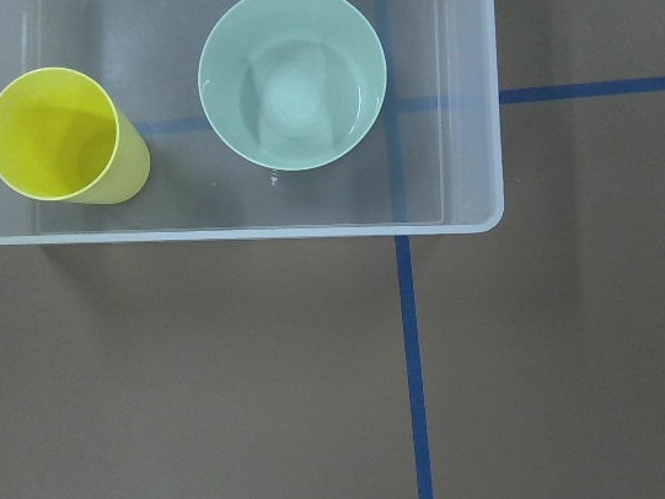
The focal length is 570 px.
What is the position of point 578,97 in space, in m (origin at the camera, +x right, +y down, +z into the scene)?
(0.175, -0.108, 0.405)

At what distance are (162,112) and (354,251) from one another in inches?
6.69

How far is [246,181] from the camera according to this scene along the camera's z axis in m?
0.410

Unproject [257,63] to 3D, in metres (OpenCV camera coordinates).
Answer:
(-0.053, -0.132, 0.412)

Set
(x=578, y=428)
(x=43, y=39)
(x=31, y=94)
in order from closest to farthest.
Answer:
(x=31, y=94) < (x=578, y=428) < (x=43, y=39)

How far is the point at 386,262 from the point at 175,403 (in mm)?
178

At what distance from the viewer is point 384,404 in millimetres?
395

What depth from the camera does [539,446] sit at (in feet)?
1.275

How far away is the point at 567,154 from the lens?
1.320 feet

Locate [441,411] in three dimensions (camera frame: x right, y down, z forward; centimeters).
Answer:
(7.6, 11.2, 39.3)

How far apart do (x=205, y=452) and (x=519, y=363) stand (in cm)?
22.7

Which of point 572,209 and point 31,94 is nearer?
point 31,94

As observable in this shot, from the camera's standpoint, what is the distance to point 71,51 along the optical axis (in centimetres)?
42.1

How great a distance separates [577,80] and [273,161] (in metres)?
0.224

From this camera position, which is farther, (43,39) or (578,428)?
(43,39)

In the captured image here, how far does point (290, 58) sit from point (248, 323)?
7.54 inches

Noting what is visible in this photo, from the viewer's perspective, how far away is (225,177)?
41.1 cm

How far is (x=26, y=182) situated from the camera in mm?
349

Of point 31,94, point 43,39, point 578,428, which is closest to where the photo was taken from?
point 31,94

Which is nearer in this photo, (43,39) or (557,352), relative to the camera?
(557,352)

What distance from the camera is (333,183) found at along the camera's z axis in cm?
40.7

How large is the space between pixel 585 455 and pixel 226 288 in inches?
10.83

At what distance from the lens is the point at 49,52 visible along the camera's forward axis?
1.384 feet
